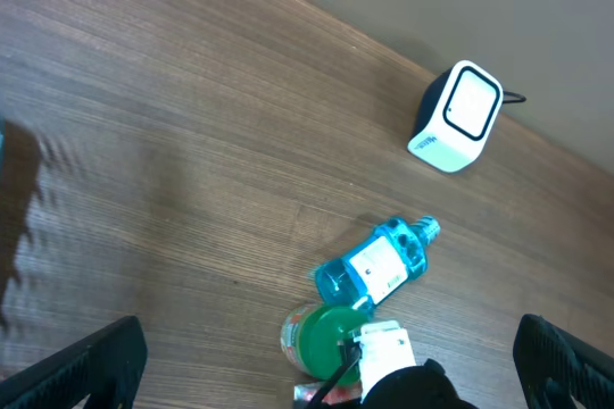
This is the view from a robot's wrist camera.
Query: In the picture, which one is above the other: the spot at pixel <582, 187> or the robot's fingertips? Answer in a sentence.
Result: In the picture, the spot at pixel <582, 187> is above the robot's fingertips.
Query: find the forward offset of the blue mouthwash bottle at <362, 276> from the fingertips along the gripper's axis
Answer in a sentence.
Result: The blue mouthwash bottle at <362, 276> is 25.7 centimetres ahead.
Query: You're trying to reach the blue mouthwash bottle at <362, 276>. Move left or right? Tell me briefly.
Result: Right, judging by the image.
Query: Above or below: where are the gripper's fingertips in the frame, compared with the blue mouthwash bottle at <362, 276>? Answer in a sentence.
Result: The gripper's fingertips appear below the blue mouthwash bottle at <362, 276> in the frame.
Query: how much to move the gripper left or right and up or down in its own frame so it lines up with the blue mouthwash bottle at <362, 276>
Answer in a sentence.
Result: The in-plane displacement from the gripper axis to the blue mouthwash bottle at <362, 276> amounts to 3.3 centimetres to the right and 17.6 centimetres down.
